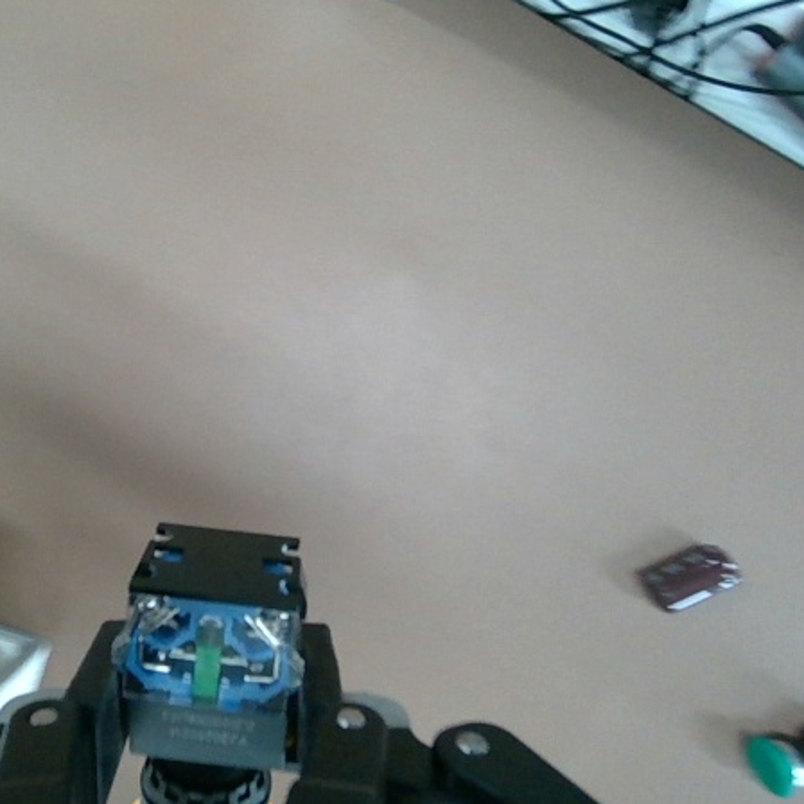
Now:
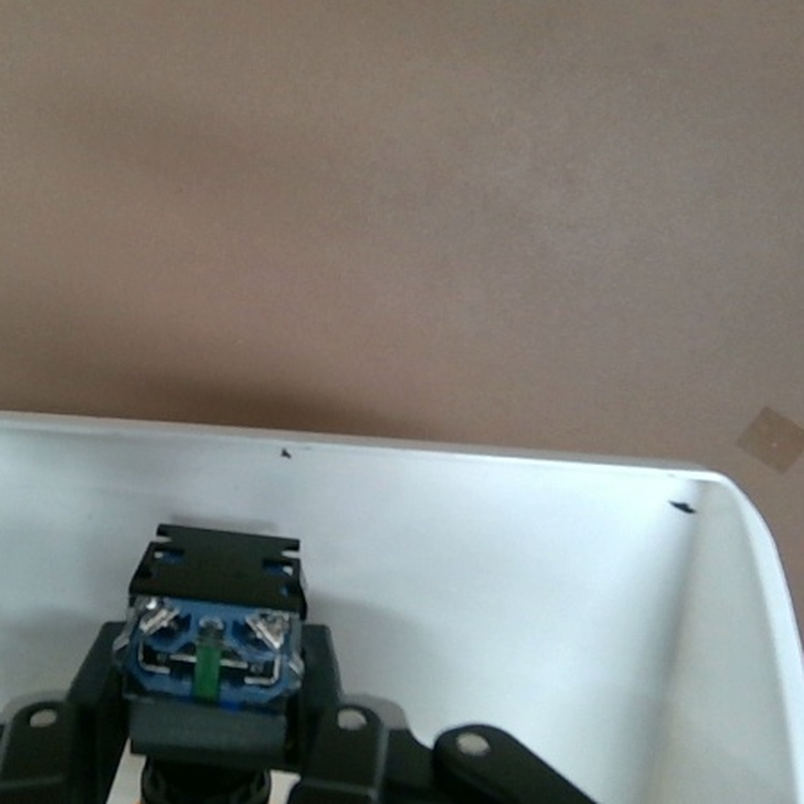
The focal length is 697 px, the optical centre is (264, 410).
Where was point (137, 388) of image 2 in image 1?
out of view
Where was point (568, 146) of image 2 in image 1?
[119, 351]
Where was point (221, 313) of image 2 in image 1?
out of view
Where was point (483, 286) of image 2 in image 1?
[50, 431]
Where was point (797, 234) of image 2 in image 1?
[252, 444]
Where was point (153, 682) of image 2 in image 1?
moved
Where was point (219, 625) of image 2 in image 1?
moved
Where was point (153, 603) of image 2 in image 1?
moved
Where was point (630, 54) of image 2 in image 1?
[165, 304]
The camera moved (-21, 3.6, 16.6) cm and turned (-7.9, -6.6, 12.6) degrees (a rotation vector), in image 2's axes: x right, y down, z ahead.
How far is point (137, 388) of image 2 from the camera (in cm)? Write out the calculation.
Match in image 1: out of view, so can't triangulate
Estimated depth ≈ 39.0 cm
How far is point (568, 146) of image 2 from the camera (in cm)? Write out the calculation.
Match in image 1: (119, 351)
Lens distortion: small
With the camera's turn undone = (119, 351) rotated by (7.9, 6.6, -12.6) degrees = (179, 280)
Disparity in x = 179 − 568 = -389 px
Pixels from centre = 179 − 264 = -85 px
Depth = (focal length × move right − pixels from centre × move ahead) ÷ disparity = (697 × (-21) − (-85) × 16.6) ÷ (-389) = (-14637 − (-1411)) ÷ (-389) = -13226 ÷ (-389) = 34.0 cm
